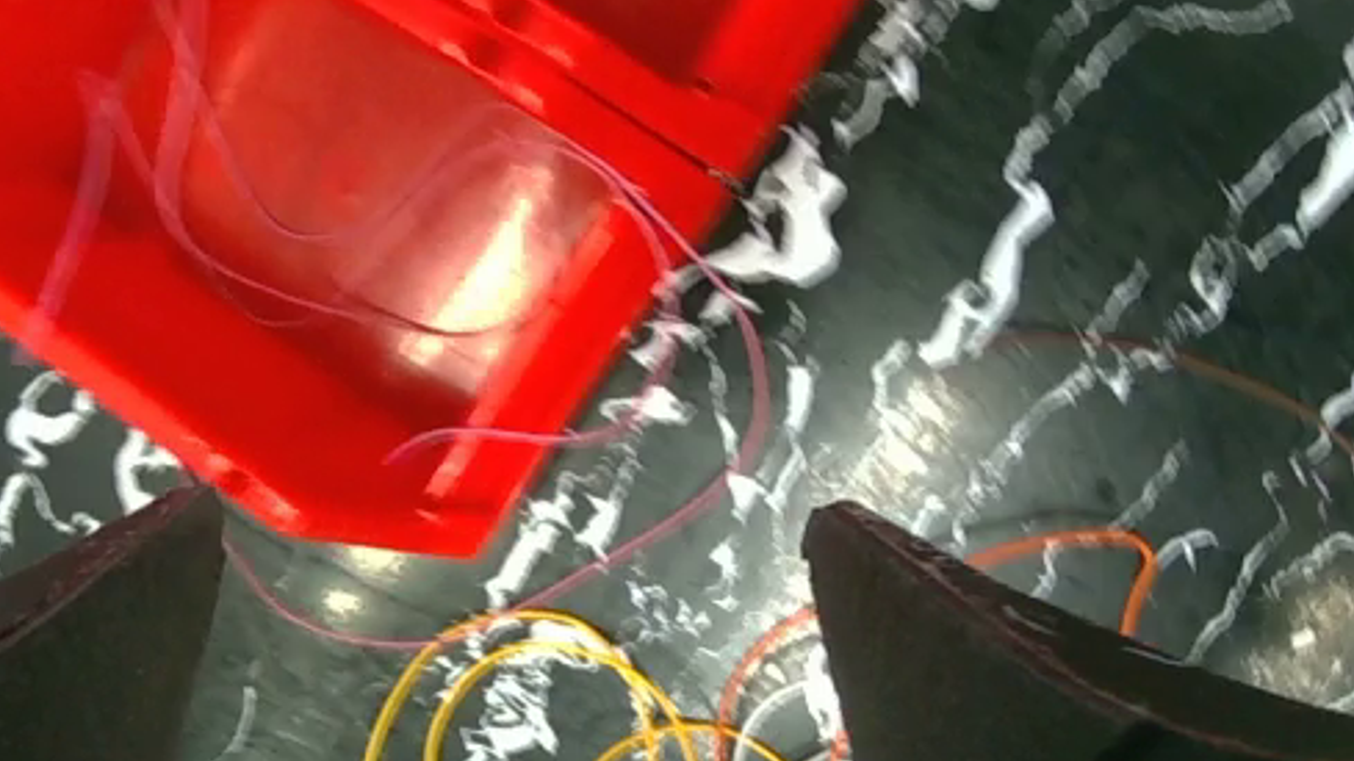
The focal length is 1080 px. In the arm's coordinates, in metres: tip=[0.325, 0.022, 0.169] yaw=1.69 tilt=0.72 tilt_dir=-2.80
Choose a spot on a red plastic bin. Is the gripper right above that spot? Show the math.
Red plastic bin: pixel (344, 70)
Going straight down, the gripper lands at: (624, 365)
Error right in the picture: about -0.082 m
Error up in the picture: about 0.081 m
Picture right, in the arm's axes = (cos(yaw), sin(yaw)) = (cos(1.69), sin(1.69)) = (-0.119, 0.993)
Picture up, in the arm's axes = (-sin(yaw), cos(yaw)) = (-0.993, -0.119)
Move = error right * picture right + error up * picture up = -0.082 * (-0.119, 0.993) + 0.081 * (-0.993, -0.119) = (-0.071, -0.091) m
Target = tip + move = (0.325, 0.022) + (-0.071, -0.091) = (0.254, -0.069) m
Length of the move = sqrt((-0.071)^2 + (-0.091)^2) = 0.115 m
Lined up (within 0.02 m)? 0.115 >= 0.02, so no
